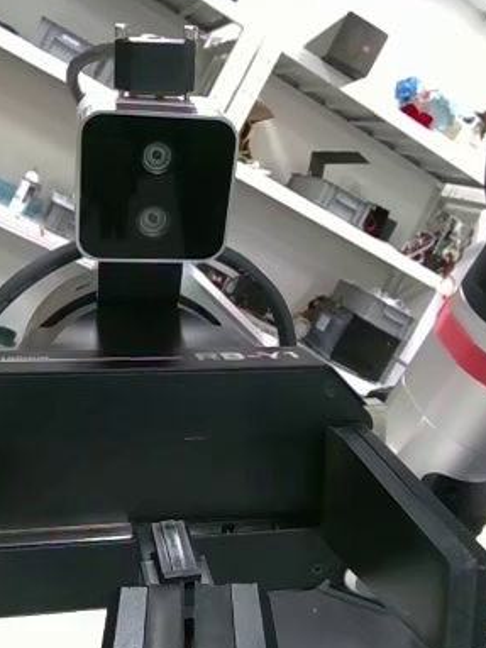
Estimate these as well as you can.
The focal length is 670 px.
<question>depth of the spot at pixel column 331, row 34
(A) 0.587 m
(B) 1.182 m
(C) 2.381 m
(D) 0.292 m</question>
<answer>(C) 2.381 m</answer>
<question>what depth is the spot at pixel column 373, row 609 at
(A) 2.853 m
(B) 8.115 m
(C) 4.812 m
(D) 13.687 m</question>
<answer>(A) 2.853 m</answer>
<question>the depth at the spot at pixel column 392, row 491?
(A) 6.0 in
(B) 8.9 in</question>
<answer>(A) 6.0 in</answer>
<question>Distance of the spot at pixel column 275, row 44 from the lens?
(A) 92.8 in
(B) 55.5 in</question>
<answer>(A) 92.8 in</answer>
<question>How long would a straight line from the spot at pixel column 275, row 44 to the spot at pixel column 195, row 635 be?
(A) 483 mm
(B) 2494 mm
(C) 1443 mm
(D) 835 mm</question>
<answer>(B) 2494 mm</answer>
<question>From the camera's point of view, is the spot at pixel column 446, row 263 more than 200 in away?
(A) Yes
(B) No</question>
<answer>(B) No</answer>
